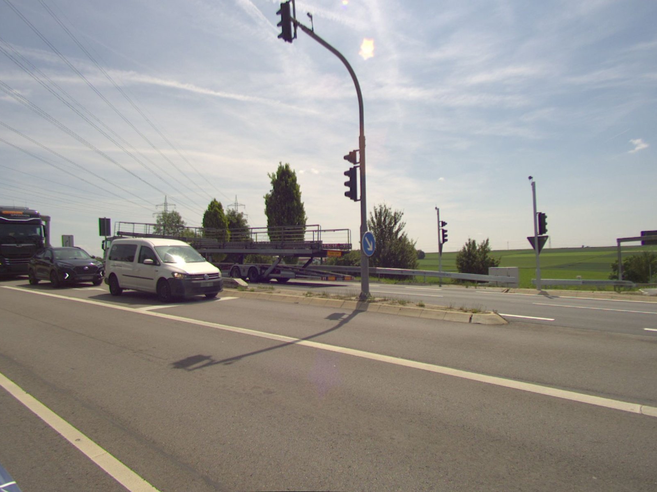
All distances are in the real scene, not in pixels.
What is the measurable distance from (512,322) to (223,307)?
640 centimetres

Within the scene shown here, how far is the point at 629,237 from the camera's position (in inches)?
2147

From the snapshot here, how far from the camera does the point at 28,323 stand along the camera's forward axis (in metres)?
7.90

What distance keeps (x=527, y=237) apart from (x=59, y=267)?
741 inches

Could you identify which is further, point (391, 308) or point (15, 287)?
point (15, 287)

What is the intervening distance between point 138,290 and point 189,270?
6.77 ft

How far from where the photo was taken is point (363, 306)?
9553mm

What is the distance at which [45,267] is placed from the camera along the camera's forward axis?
1607 cm

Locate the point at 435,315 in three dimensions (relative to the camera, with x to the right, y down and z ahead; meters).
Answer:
(2.16, 1.36, 8.48)

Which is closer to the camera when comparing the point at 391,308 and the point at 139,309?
the point at 391,308

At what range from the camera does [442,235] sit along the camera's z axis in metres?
24.7

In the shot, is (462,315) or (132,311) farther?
(132,311)

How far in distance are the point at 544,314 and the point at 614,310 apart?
8.80 feet

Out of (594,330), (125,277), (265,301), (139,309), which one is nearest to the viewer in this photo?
(594,330)

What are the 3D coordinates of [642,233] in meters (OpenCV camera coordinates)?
(39.59, -1.52, 54.81)

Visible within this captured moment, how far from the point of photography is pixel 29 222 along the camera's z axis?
2079cm

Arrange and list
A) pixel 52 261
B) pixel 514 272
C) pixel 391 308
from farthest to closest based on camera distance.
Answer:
pixel 514 272 > pixel 52 261 > pixel 391 308

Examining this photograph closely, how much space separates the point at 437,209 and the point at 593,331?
59.1 feet

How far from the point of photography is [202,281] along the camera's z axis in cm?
1120

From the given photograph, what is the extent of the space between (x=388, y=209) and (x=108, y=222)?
62.1ft

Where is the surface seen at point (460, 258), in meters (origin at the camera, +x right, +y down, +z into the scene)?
(13.34, 1.21, 42.89)

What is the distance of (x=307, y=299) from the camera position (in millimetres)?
10604

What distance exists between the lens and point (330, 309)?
31.3 ft
